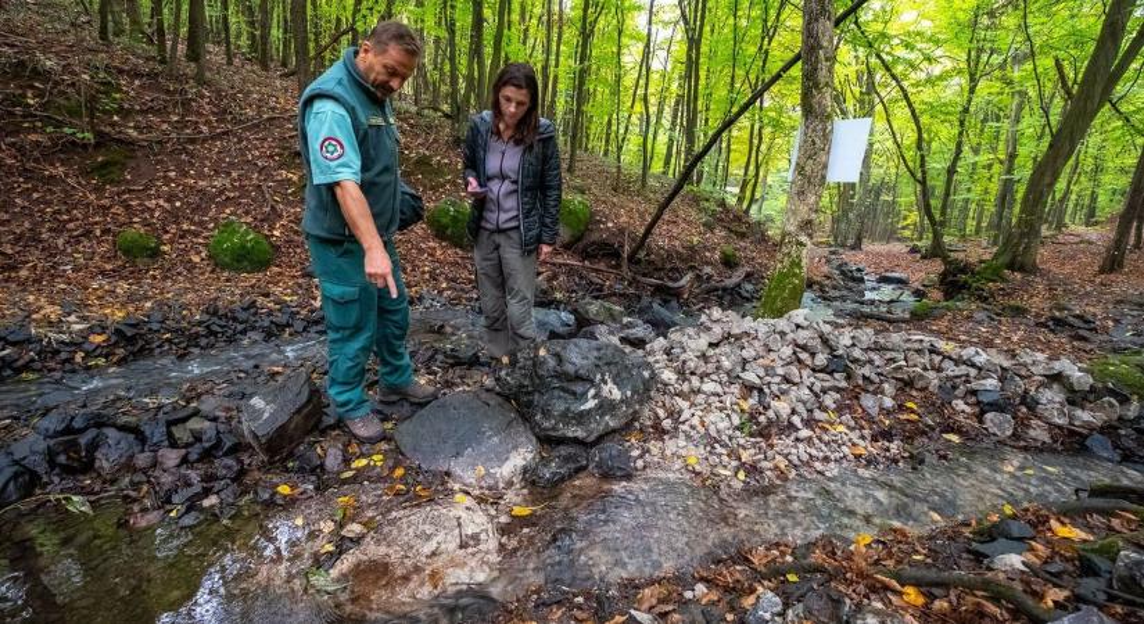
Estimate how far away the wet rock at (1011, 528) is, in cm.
279.7
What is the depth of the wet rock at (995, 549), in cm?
266.6
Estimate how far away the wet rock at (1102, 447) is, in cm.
400.8
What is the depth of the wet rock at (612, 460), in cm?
358.6
